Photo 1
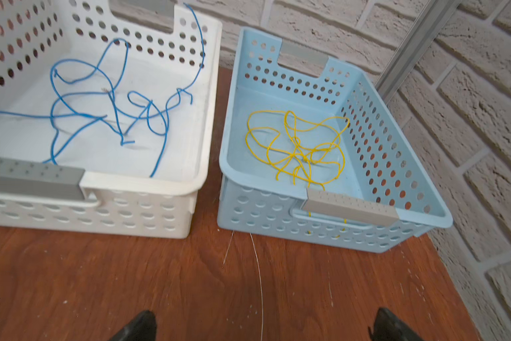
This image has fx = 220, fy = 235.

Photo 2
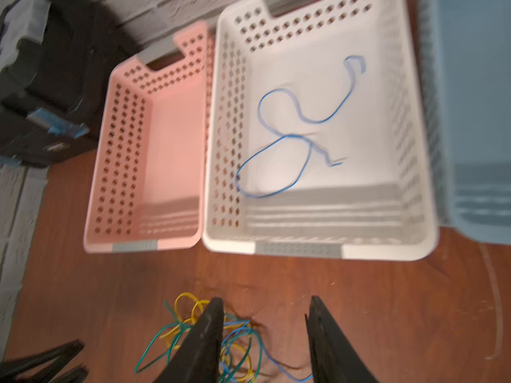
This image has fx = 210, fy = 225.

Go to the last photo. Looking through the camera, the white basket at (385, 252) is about 164 mm away.
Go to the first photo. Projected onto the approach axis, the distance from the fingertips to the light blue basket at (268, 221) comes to 103 mm.
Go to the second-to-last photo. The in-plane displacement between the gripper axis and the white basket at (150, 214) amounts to 83 mm left and 5 mm up.
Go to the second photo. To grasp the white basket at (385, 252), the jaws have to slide right.
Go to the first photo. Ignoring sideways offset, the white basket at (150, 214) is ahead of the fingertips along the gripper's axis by 74 mm.
